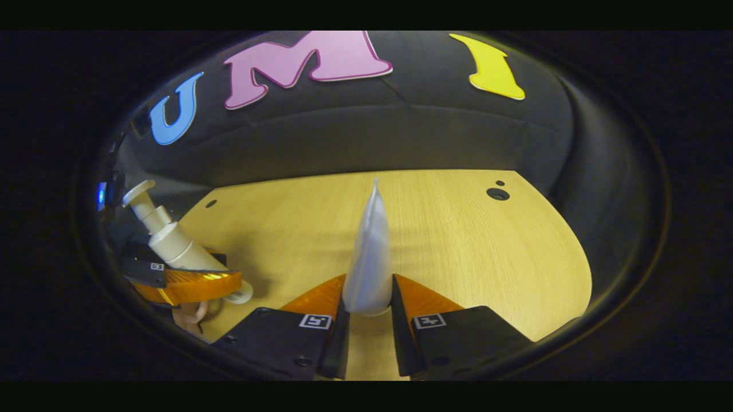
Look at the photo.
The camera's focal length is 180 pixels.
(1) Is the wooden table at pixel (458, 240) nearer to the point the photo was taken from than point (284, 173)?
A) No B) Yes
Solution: B)
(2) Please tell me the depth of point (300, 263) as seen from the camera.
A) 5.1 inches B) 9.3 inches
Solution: B)
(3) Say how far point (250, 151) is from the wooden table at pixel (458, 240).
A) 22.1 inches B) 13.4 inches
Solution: A)
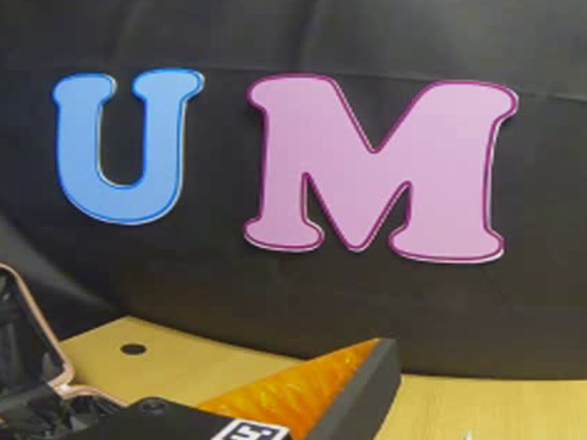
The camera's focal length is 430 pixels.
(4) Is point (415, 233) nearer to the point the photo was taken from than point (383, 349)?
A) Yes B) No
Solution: B)
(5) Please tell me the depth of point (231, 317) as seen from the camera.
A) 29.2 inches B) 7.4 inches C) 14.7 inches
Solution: A)
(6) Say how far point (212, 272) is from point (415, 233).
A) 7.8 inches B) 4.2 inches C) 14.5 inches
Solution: C)
